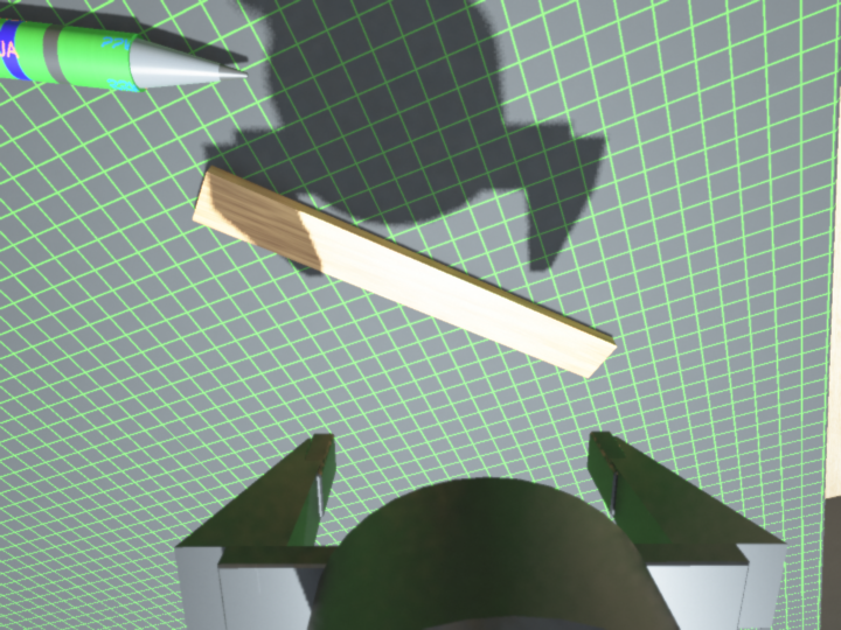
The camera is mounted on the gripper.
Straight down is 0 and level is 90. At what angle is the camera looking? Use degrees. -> 37 deg.
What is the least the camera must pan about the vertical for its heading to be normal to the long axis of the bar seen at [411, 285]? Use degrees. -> 27 deg.
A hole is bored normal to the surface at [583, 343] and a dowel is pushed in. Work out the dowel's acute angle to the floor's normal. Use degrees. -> 0 deg.
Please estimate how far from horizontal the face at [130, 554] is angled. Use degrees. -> 0 deg.
